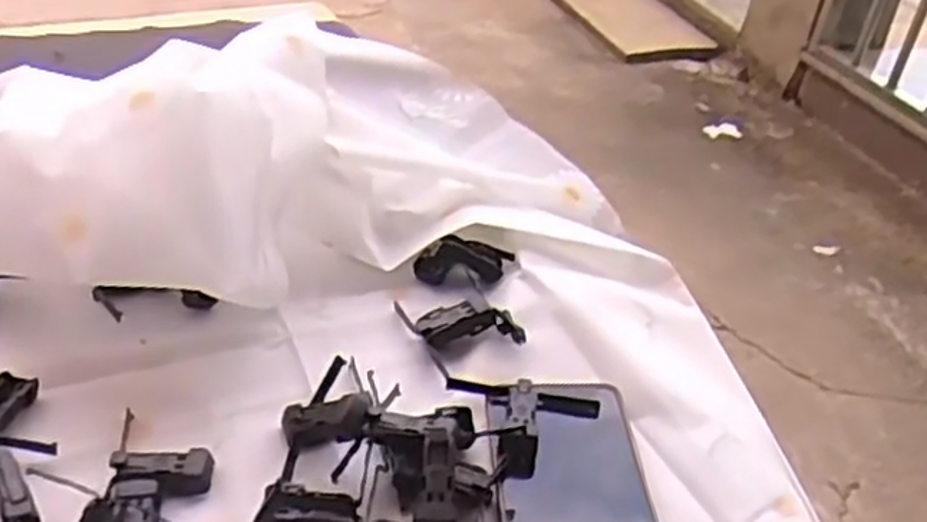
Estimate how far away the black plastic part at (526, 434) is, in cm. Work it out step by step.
Opposite edges: (446, 380), (599, 414)
Real size ≈ 8.3 cm
Apparent size = √((599 − 446)² + (414 − 380)²) = 157 px
Focal length ≈ 930 px
Distance from the camera = focal length × real size / apparent size = 930 × 8.3 / 157 = 49.2 cm
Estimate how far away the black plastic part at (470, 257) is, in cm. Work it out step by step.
Opposite edges: (413, 261), (516, 260)
Real size ≈ 6.8 cm
Apparent size = √((516 − 413)² + (261 − 260)²) = 103 px
Distance from the camera = focal length × real size / apparent size = 930 × 6.8 / 103 = 61.4 cm
